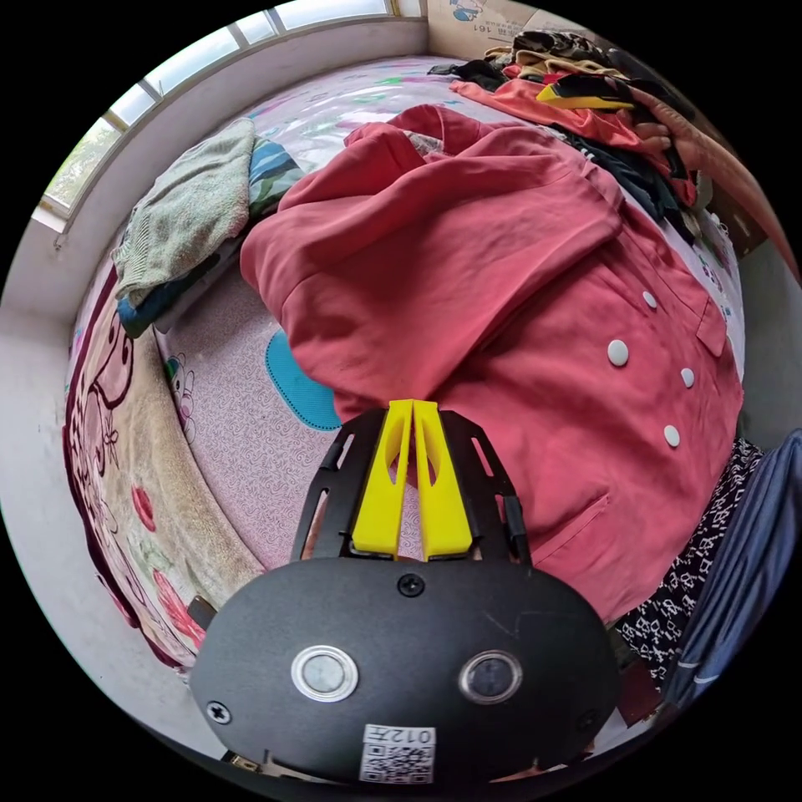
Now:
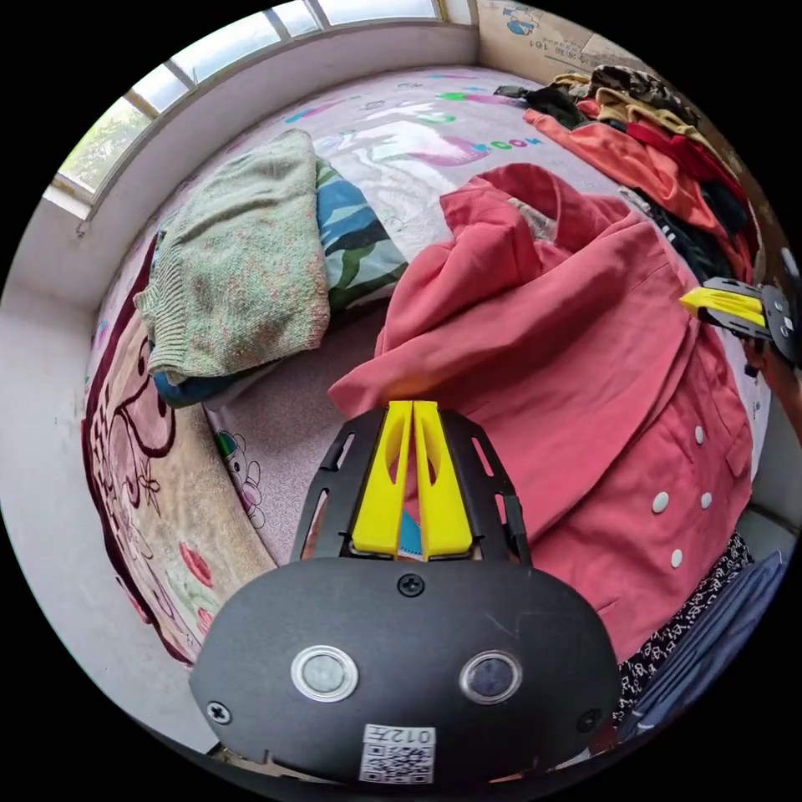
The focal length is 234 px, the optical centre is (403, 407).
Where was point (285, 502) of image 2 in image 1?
[211, 401]
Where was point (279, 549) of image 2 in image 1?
[207, 460]
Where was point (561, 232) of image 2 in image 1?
[447, 144]
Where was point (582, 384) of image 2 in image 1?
[475, 229]
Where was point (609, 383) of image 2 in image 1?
[508, 228]
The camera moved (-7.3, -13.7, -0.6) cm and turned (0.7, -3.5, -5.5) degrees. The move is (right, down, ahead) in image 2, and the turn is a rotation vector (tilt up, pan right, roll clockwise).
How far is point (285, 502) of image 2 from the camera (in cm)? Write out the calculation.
In image 1: (211, 401)
Lens distortion: too large to triangulate
Depth by eye ≈ 24.3 cm
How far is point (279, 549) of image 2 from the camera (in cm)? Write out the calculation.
In image 1: (207, 460)
Lens distortion: too large to triangulate
Depth by eye ≈ 24.0 cm
